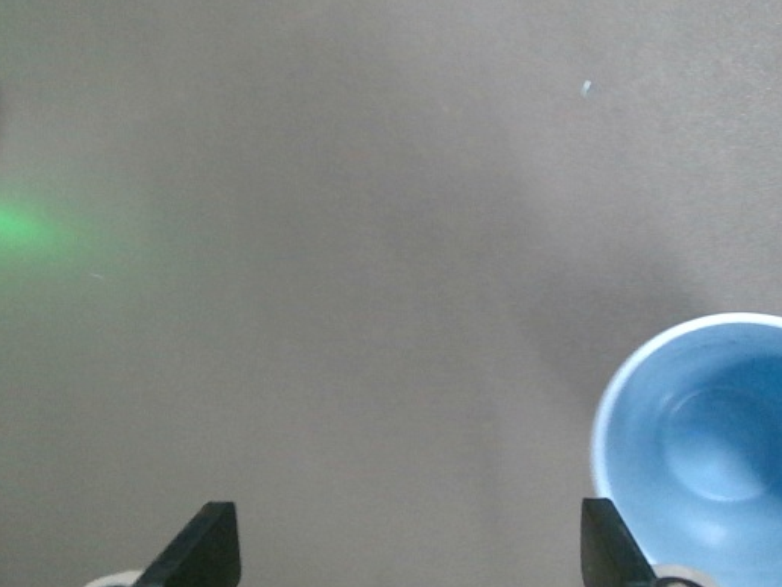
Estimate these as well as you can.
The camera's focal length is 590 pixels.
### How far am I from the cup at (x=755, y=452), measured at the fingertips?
157 millimetres

